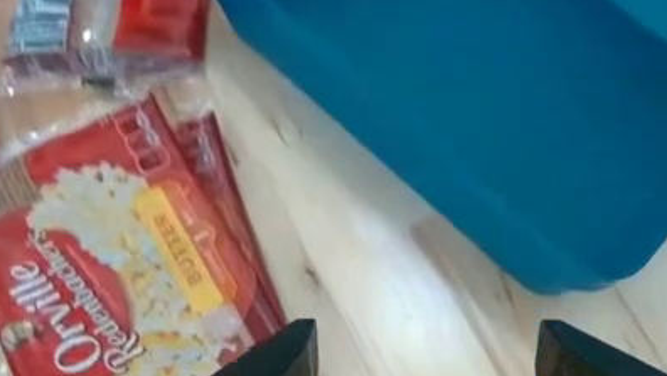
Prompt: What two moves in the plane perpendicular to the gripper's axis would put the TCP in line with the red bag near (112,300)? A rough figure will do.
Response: Move the gripper 0.12 m left and 0.04 m down.

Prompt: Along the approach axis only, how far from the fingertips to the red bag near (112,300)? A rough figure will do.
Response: 0.11 m forward.

